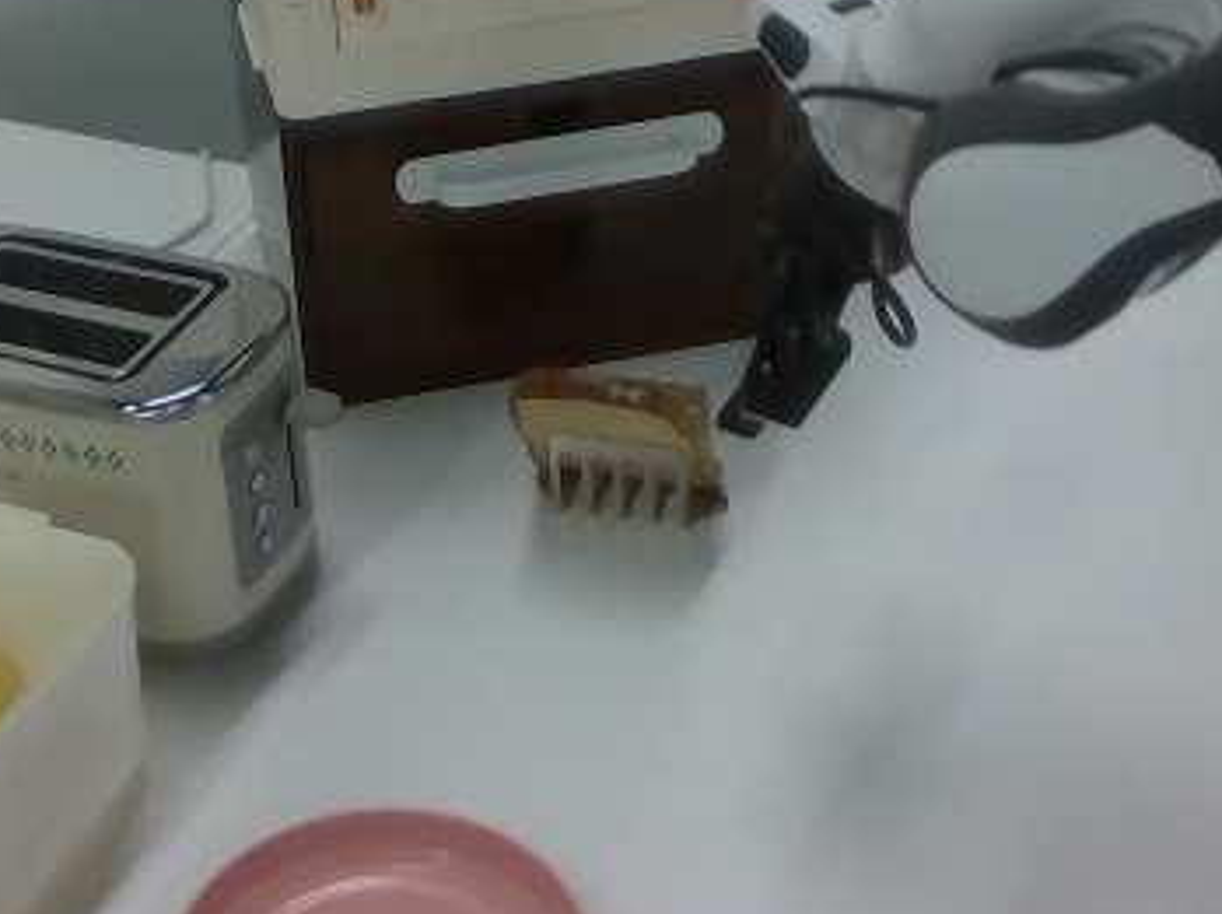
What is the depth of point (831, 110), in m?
0.93
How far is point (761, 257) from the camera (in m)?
1.10
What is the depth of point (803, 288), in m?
0.99
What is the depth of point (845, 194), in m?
0.95
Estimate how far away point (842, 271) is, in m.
0.97
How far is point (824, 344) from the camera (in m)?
0.97
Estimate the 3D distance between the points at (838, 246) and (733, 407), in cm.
11.6
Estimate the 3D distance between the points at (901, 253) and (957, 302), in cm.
17.0
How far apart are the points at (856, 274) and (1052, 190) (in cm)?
22.2
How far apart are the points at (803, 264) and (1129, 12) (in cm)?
22.0
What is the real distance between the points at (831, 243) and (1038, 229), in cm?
20.6
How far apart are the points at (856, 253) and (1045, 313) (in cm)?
19.0
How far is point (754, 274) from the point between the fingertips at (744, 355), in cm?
4.5
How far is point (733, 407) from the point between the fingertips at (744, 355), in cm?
5.3
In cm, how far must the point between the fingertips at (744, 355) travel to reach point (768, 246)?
5.7
